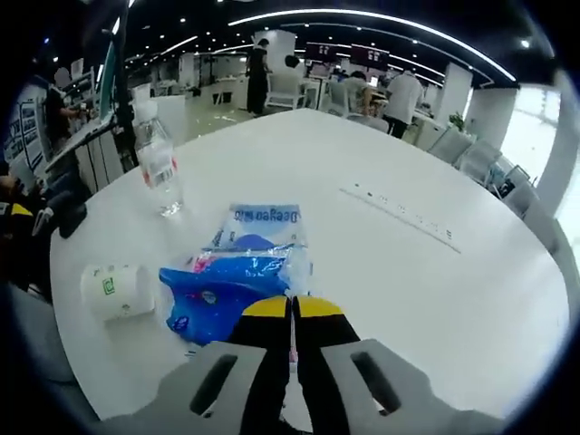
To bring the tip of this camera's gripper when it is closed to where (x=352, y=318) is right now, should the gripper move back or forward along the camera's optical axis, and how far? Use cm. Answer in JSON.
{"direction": "forward", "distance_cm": 3.4}

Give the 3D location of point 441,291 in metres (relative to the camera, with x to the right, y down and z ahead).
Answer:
(0.194, 0.102, 0.178)

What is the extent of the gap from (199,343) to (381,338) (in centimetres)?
16.6

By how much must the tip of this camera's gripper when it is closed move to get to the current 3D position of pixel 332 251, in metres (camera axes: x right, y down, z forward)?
(0.034, -0.011, 0.088)

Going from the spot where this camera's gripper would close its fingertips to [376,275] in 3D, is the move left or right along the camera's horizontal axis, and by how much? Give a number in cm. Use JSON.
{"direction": "right", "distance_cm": 8.4}

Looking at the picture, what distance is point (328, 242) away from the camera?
8.82 inches

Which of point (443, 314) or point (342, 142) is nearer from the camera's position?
point (443, 314)

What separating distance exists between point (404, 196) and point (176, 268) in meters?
0.37

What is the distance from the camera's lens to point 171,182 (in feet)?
0.70

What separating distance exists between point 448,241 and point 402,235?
10.0cm

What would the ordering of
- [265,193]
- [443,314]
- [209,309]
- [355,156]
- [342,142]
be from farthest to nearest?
[342,142]
[355,156]
[265,193]
[443,314]
[209,309]

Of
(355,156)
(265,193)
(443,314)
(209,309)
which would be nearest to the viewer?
(209,309)

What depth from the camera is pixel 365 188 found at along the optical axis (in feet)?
1.00

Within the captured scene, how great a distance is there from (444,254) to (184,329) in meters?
0.33

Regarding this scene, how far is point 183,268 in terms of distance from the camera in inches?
7.11

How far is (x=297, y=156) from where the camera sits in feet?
1.17

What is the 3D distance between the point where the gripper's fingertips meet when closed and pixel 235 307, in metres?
0.06

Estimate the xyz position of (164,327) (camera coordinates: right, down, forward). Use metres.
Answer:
(-0.127, 0.113, 0.131)

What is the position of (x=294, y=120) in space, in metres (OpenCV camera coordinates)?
(0.005, -0.260, 0.495)

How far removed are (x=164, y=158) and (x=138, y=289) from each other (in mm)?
159

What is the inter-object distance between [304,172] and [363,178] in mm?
110

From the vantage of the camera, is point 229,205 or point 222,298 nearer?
point 222,298

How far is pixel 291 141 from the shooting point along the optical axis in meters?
0.40

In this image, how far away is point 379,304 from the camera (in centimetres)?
17.2

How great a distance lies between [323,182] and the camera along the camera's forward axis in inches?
12.02

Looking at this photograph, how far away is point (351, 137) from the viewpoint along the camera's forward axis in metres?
0.45

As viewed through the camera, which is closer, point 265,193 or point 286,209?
point 286,209
